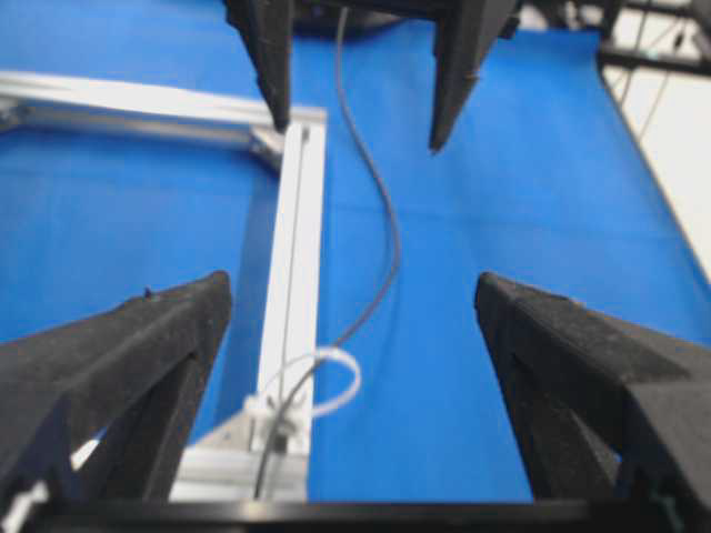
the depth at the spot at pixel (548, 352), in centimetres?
11.2 centimetres.
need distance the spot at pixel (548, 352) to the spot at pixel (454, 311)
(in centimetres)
38.1 centimetres.
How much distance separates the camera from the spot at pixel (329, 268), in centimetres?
50.3 centimetres.
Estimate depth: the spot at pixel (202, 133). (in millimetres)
566 millimetres.
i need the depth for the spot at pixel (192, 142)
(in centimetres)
57.4 centimetres.
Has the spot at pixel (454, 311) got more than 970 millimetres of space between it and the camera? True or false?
False.
